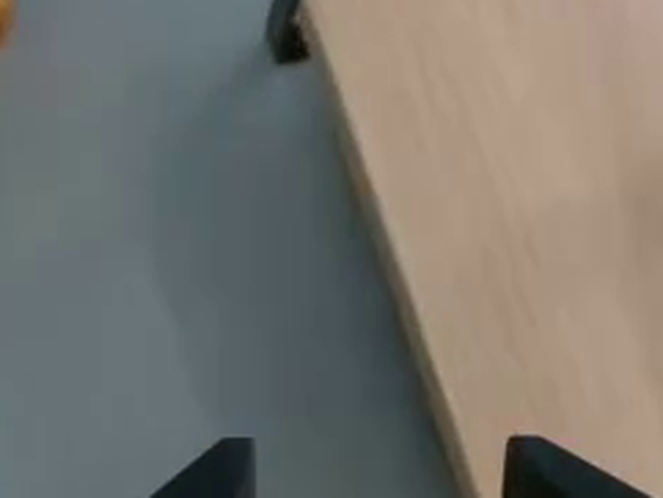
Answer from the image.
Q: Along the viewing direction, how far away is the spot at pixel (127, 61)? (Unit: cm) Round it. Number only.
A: 27
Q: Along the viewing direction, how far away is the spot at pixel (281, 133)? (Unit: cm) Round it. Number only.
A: 28
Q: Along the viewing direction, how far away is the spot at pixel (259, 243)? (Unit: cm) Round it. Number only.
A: 27
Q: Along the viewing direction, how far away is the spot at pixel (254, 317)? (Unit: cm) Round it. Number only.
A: 26
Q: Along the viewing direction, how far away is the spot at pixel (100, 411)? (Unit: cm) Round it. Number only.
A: 25
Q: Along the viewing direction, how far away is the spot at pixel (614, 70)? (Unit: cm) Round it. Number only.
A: 25
